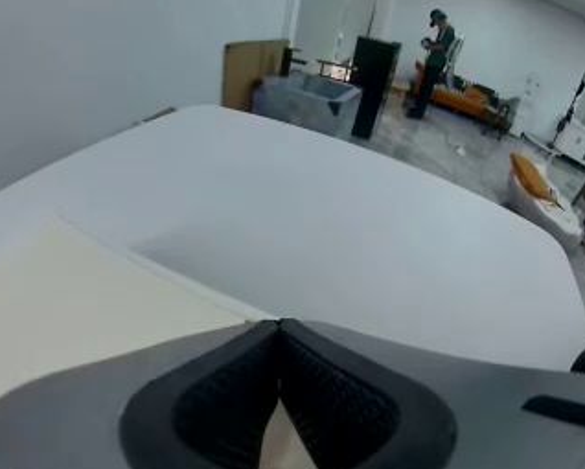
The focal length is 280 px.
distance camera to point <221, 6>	35.4 in
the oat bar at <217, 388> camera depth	no oat bar visible
